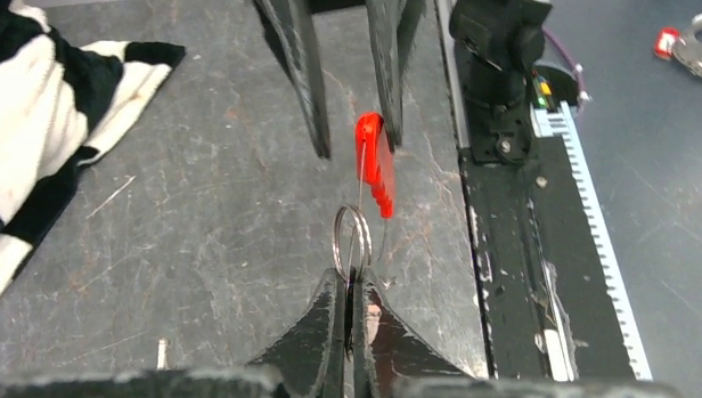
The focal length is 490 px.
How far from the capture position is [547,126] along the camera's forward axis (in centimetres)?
55.0

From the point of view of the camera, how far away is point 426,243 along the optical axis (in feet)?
1.59

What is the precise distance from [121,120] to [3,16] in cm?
15.4

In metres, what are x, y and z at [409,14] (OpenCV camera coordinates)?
(0.024, -0.076, 0.204)

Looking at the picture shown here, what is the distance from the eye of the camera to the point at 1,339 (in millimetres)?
472

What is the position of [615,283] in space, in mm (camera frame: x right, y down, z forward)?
(241, 77, 440)

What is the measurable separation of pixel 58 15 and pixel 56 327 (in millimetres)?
526

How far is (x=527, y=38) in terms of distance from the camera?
458 millimetres

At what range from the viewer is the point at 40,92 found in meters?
0.52

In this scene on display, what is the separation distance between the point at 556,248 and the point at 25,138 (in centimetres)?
54.3

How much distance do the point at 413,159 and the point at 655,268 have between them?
0.26 m

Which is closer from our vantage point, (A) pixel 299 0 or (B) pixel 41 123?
(A) pixel 299 0

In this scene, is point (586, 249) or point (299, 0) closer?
point (299, 0)

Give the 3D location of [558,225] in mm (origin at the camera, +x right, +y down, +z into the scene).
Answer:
(204, 26, 479)

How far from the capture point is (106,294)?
488mm

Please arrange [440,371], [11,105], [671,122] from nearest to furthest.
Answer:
1. [440,371]
2. [11,105]
3. [671,122]

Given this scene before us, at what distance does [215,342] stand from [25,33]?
375 millimetres

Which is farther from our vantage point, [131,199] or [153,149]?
[153,149]

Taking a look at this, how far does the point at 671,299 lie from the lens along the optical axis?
0.43m

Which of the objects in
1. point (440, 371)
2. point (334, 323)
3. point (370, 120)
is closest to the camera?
point (440, 371)

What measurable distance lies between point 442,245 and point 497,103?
0.592ft

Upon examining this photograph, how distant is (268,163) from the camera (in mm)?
560

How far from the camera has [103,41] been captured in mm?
690
